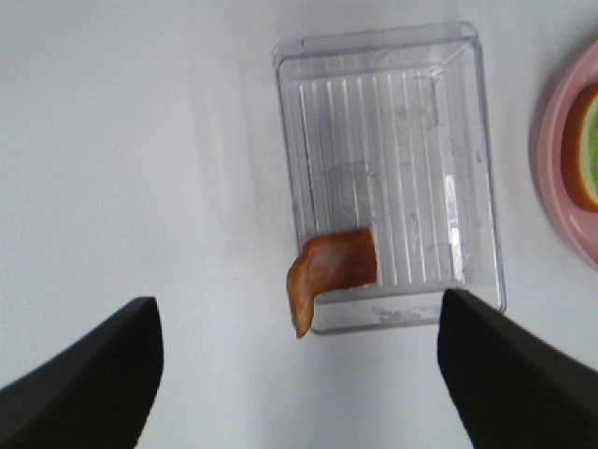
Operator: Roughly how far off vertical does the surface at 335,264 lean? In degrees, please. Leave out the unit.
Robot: 84
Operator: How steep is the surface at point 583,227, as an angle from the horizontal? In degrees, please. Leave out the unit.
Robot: 9
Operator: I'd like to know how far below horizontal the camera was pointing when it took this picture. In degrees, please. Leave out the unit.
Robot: 84
